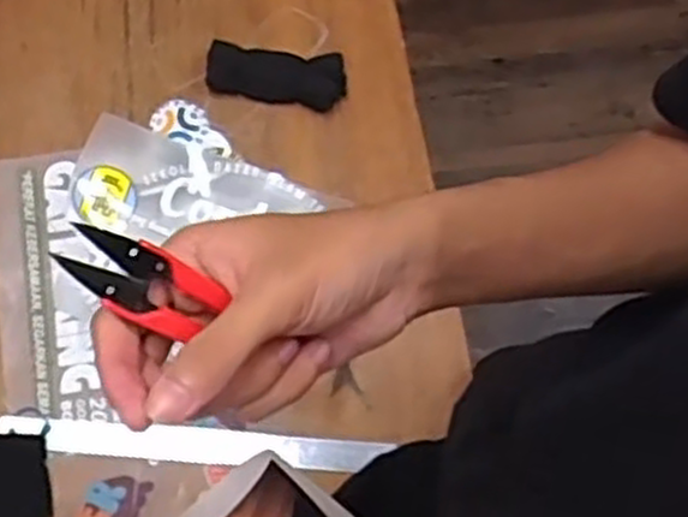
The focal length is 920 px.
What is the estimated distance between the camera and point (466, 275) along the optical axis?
1.290ft

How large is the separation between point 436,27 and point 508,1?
6.69 inches

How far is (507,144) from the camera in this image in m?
1.787

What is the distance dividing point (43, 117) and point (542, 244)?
0.606 meters

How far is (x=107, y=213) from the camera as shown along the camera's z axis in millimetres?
779

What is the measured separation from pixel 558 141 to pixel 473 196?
1.462 meters

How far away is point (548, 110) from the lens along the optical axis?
1808 mm

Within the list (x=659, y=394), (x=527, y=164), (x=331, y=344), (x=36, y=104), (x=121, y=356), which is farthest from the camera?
(x=527, y=164)

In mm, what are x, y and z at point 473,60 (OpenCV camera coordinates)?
(256, -391, 1830)

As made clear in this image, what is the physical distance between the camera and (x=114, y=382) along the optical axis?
31.4cm

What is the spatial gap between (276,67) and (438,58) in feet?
3.313

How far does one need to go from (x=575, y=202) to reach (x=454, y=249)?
70 millimetres

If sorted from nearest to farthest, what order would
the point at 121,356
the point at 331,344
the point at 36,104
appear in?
the point at 121,356 → the point at 331,344 → the point at 36,104

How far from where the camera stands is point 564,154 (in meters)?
1.808

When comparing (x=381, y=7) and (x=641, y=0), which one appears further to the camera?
(x=641, y=0)

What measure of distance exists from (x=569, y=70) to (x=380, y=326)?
156.8 cm

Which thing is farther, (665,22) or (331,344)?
(665,22)

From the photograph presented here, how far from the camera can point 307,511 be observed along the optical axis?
312 mm

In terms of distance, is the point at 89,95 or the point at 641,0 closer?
the point at 89,95

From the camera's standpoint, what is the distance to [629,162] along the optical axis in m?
0.432

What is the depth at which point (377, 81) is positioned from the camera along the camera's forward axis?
88.2cm

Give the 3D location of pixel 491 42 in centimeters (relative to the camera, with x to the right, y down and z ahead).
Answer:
(29.5, -43.1, 185.0)

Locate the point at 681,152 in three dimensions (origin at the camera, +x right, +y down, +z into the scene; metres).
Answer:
(0.160, -0.050, 0.443)
